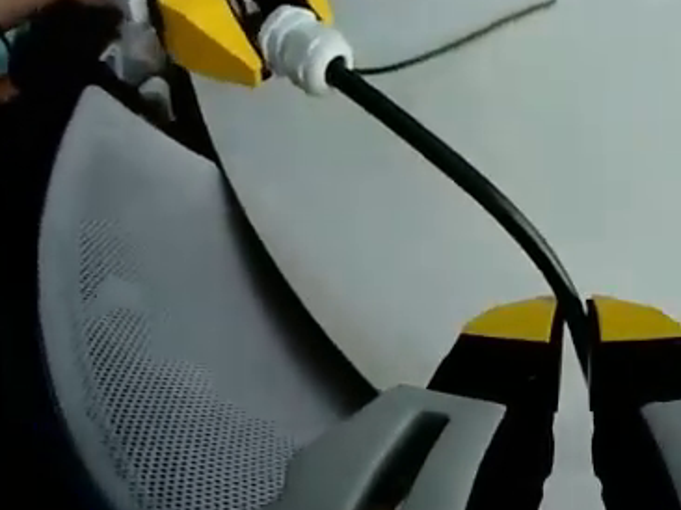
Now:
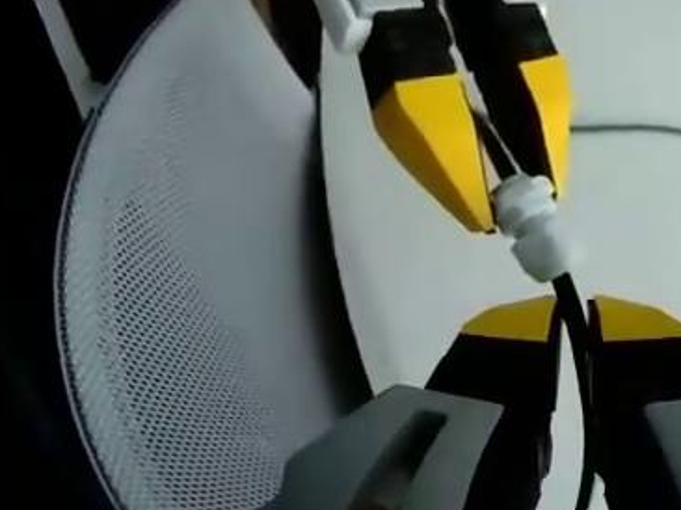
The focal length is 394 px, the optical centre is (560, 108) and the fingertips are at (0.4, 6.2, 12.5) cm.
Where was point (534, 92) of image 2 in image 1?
out of view
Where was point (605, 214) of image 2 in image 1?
[496, 105]
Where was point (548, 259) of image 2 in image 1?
[305, 57]
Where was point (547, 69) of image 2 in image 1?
out of view
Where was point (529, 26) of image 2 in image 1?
out of view
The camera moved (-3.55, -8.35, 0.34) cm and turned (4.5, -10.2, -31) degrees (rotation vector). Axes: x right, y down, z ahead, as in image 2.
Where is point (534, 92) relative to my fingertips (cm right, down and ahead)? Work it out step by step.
In image 1: out of view, so can't triangulate
Estimated depth ~ 13.1 cm
Right of the camera = (x - centre x) * depth / focal length = (534 - 560) * 13.1 / 394 = -0.9 cm
Down from the camera = (y - centre y) * depth / focal length = (92 - 108) * 13.1 / 394 = -0.5 cm
Offset = (right, down, depth) - fingertips = (-0.9, -0.5, 13.1) - (0.4, 6.2, 12.5) = (-1.3, -6.7, 0.6) cm
Between the fingers? no
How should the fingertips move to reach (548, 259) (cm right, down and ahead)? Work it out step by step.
In image 1: (305, 57)
Lens distortion: too large to triangulate
Estimated depth ~ 10.9 cm
Right of the camera ~ -0.4 cm
Down from the camera ~ 4.4 cm
Offset = (right, down, depth) - fingertips = (-0.4, 4.4, 10.9) - (0.4, 6.2, 12.5) = (-0.8, -1.8, -1.6) cm
Between the fingers? maybe
